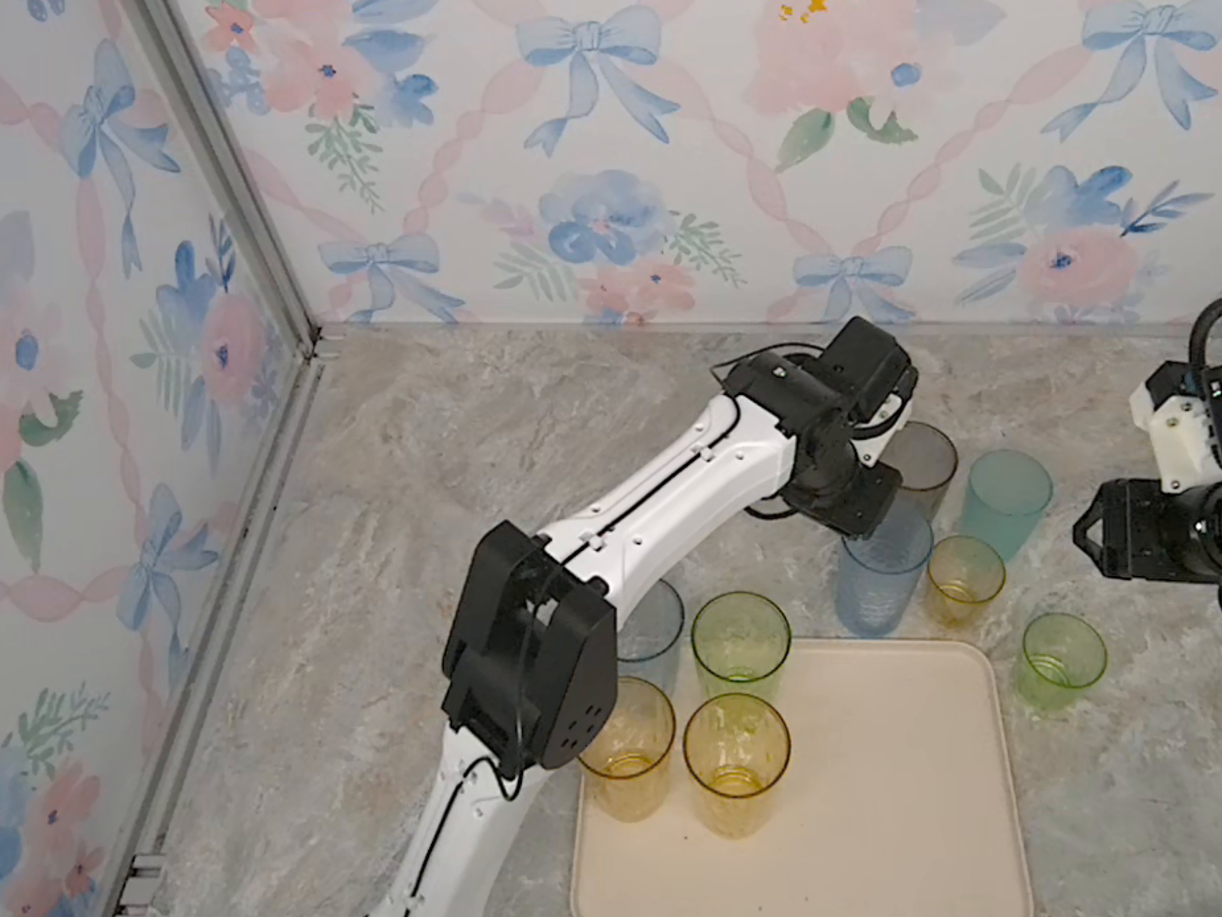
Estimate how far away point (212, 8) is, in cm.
96.1
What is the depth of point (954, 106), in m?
1.060
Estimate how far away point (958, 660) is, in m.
0.957
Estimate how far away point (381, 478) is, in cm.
110.3
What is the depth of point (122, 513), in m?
0.917
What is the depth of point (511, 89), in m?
1.030
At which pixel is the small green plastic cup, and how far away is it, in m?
(1061, 656), 0.951 m
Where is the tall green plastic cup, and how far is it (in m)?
(749, 633), 0.808 m
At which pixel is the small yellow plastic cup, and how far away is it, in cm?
(965, 572), 100.2 cm
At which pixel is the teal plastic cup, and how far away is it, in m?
(1008, 489), 0.970 m
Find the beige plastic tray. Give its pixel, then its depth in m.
(901, 817), 0.868 m
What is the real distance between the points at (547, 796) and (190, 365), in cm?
58.4
